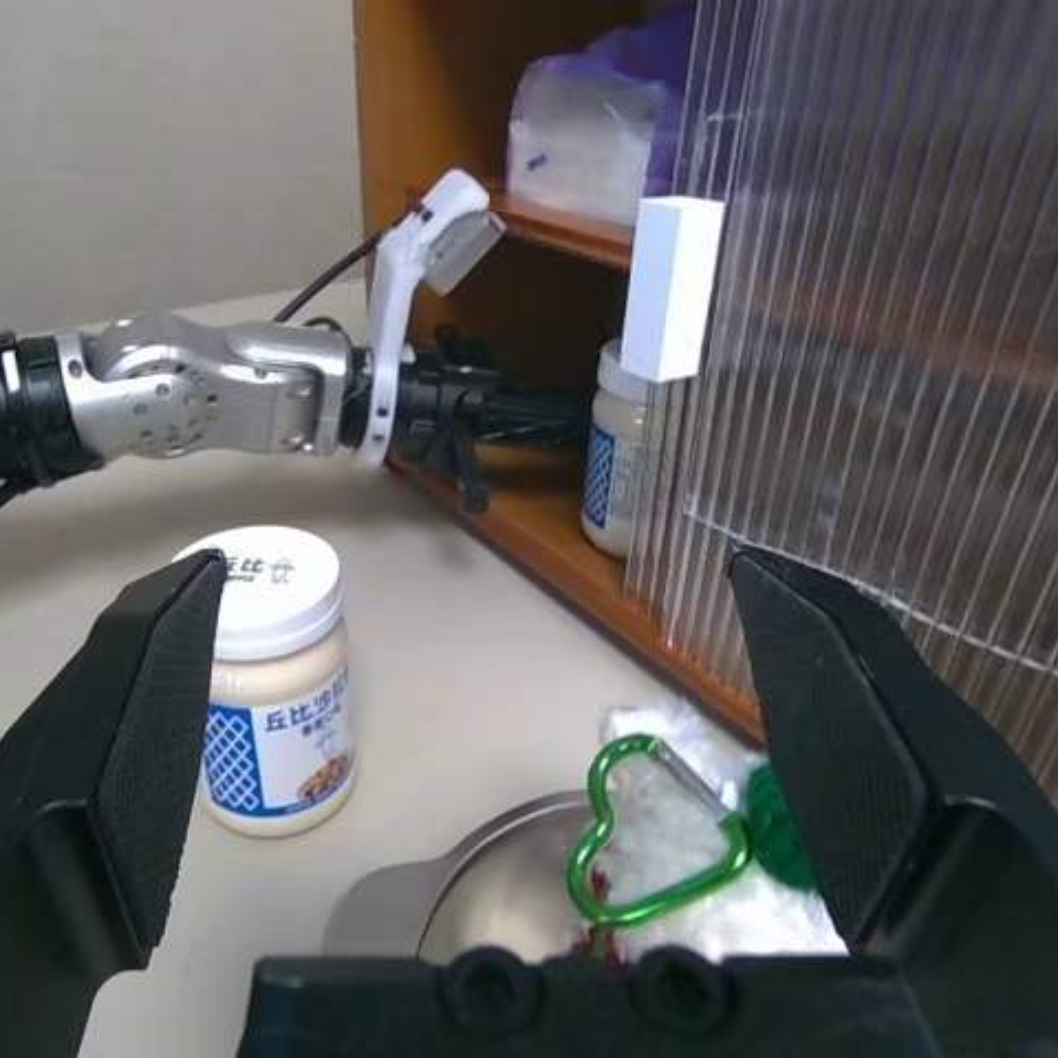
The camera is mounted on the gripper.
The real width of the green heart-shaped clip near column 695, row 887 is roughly 41 millimeters.
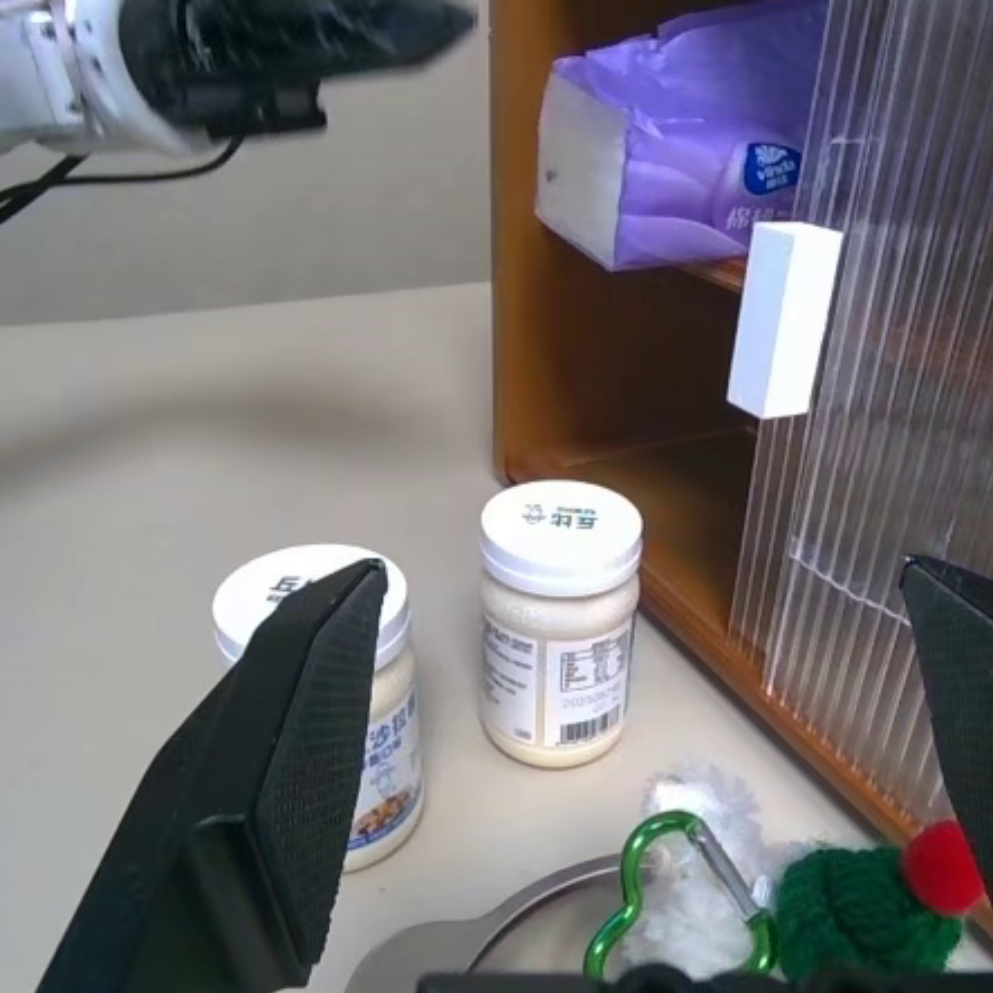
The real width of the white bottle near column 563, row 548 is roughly 51 millimeters.
